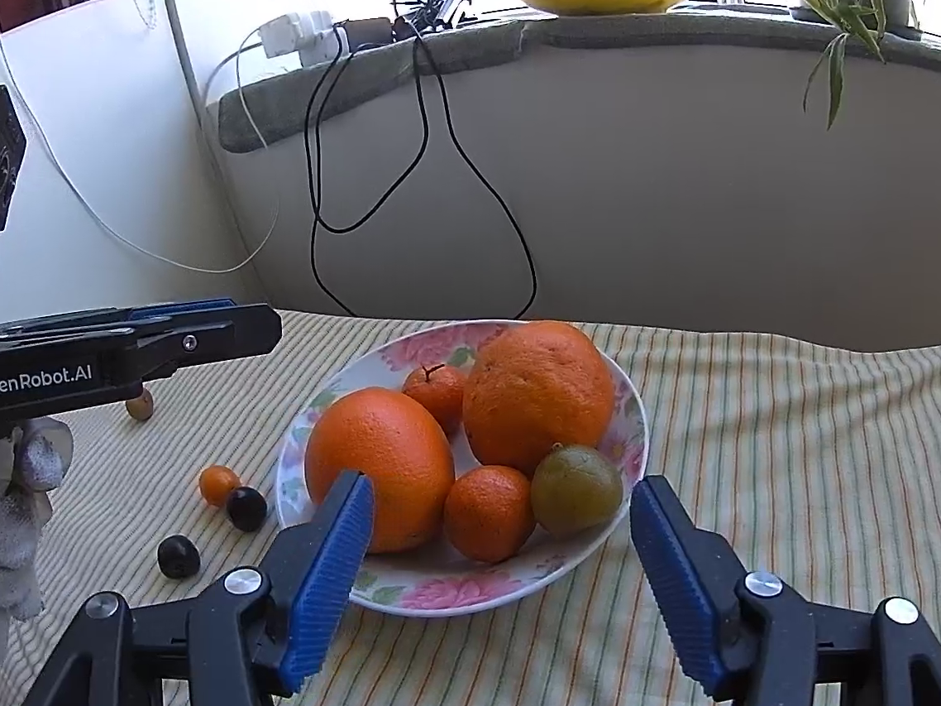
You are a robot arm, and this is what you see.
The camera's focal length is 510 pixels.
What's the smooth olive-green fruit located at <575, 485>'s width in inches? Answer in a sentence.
From the image, the width of the smooth olive-green fruit located at <575, 485> is estimated at 1.2 inches.

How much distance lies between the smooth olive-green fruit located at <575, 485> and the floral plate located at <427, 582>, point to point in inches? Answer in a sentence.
The Euclidean distance from the smooth olive-green fruit located at <575, 485> to the floral plate located at <427, 582> measures 2.8 inches.

